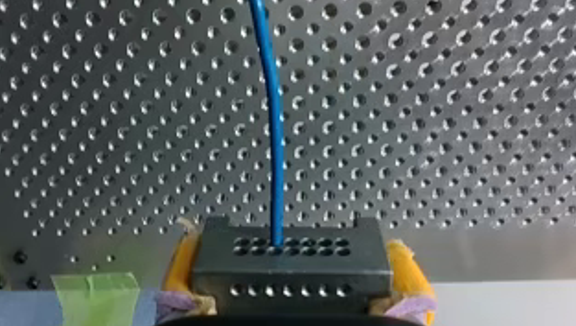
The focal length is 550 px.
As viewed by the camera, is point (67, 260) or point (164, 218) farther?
point (67, 260)

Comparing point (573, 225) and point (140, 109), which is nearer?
point (140, 109)

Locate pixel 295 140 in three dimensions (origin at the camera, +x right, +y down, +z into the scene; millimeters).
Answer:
(5, -15, 383)

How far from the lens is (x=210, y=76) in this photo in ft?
1.161

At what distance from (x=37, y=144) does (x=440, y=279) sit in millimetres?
332

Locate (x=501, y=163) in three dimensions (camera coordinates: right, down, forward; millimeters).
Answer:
(151, 0, 393)

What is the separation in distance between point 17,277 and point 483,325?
0.410 m

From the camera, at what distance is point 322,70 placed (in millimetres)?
351

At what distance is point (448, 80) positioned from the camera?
1.160ft

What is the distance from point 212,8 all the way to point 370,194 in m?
0.176

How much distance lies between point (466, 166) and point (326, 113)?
0.110 metres

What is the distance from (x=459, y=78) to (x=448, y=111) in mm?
25

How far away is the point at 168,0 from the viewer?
1.068 ft

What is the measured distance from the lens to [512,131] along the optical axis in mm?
376

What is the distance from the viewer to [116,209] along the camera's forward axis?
0.422 metres

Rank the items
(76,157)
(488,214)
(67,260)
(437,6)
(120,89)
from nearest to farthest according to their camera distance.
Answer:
(437,6) < (120,89) < (76,157) < (488,214) < (67,260)

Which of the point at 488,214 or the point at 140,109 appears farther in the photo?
the point at 488,214

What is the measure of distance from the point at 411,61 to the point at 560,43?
0.291ft

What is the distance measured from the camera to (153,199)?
0.416 m

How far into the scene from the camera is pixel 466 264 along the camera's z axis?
1.490ft

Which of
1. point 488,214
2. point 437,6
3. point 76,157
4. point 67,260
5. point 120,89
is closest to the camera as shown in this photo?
point 437,6

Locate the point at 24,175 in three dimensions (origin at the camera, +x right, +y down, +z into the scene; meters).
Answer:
(-0.191, 0.009, 0.403)

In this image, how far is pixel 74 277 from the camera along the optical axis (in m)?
0.468
